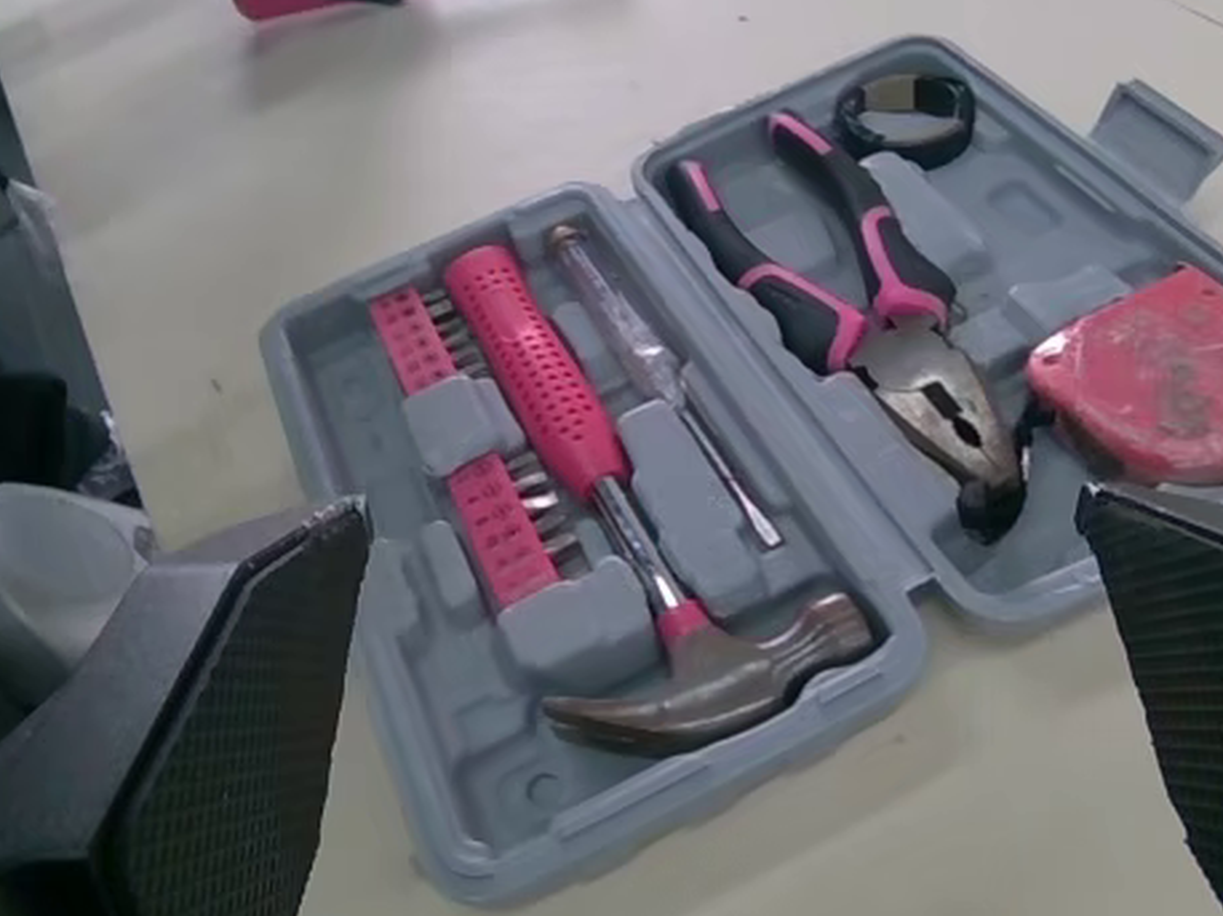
Jaw opening for the pink perforated handle near (543, 380)? -> 0.021 m.
